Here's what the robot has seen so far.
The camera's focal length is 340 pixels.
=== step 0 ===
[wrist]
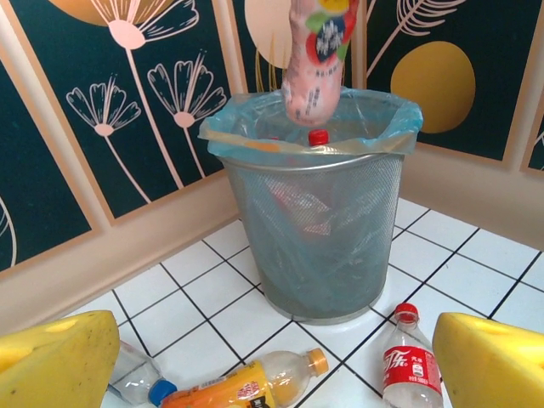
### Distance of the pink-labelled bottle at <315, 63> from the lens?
About 34 centimeters

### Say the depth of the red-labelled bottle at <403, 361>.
About 38 centimeters

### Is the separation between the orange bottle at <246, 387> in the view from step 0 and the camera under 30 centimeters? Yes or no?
No

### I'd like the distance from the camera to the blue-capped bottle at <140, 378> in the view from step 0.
About 46 centimeters

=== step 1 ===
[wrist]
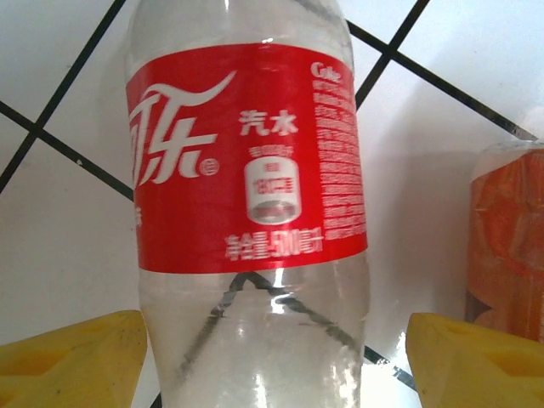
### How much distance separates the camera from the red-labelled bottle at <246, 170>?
About 7 centimeters

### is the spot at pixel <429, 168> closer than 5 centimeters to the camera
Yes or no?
No

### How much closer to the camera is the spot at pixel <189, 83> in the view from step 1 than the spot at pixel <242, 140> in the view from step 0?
28 centimeters

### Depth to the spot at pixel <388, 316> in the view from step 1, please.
About 12 centimeters

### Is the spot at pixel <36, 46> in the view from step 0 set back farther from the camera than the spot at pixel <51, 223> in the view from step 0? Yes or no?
No

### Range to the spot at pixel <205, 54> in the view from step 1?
About 7 centimeters

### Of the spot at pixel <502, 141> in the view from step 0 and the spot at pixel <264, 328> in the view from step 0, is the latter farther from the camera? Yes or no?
No

